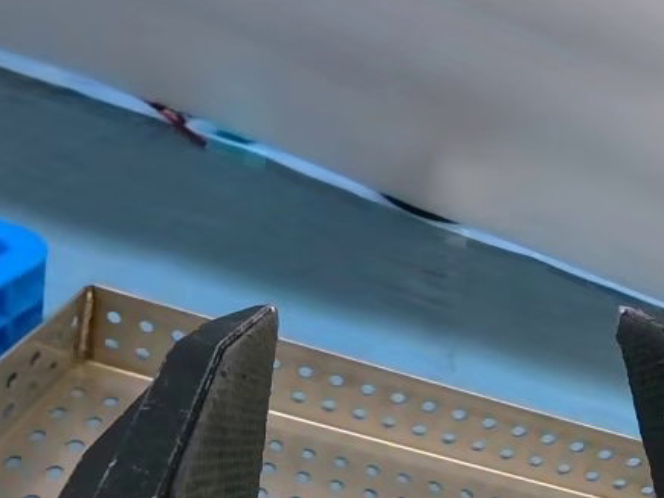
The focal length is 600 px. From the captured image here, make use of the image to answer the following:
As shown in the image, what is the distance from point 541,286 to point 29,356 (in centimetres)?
41.4

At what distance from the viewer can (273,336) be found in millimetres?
104

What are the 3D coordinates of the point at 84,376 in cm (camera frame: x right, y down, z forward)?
(-10.7, 5.6, 26.8)

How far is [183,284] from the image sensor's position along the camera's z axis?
0.362 m

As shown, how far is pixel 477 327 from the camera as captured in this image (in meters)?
0.418

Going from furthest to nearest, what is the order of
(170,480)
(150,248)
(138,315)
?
(150,248)
(138,315)
(170,480)

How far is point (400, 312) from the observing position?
1.334 ft

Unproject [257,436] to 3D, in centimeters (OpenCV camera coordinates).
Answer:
(-1.1, 2.8, 9.1)

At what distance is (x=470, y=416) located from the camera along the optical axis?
0.277 m

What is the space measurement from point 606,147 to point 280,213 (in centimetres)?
29.2

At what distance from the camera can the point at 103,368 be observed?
10.85 inches

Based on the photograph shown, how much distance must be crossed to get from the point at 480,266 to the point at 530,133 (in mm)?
128

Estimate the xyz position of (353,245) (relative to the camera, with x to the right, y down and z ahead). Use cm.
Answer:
(1.9, -0.3, 48.8)

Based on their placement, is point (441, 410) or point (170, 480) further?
point (441, 410)

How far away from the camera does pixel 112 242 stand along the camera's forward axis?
1.266 ft

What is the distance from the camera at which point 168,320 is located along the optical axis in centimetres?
27.5

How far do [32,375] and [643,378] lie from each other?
21.9 cm

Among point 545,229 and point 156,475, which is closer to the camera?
point 156,475

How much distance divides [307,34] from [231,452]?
51.4cm

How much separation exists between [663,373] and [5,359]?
0.206m

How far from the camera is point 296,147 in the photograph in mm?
593

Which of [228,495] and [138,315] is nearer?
[228,495]

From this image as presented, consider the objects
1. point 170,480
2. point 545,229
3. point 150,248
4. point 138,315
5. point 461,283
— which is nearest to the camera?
point 170,480
